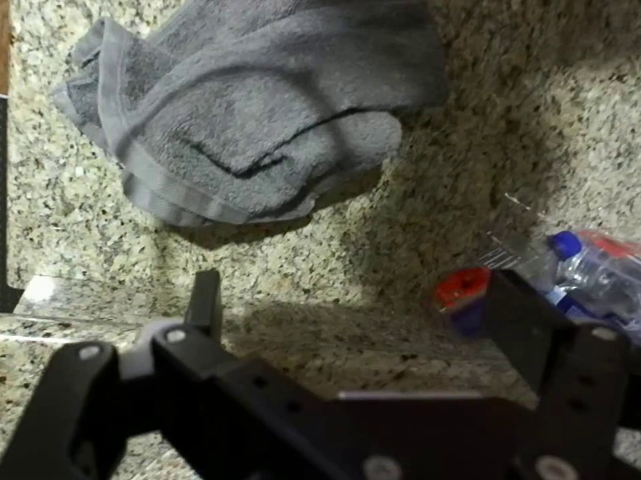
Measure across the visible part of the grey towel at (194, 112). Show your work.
Actual size ≈ 27.4 cm
Edges: (66, 112), (382, 112)
Apparent size = 382 - 66 = 316 px
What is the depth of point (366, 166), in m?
0.395
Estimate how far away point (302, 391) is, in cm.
8.9
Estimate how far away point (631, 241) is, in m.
0.613
